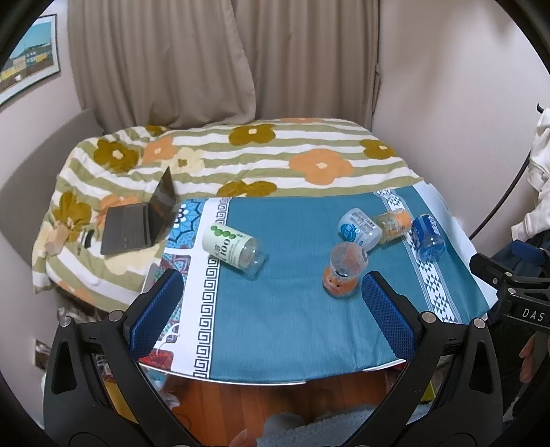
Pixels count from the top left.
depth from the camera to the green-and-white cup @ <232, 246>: 34.7 cm
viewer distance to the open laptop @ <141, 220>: 73.6 cm
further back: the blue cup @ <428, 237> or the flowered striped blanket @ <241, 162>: The flowered striped blanket
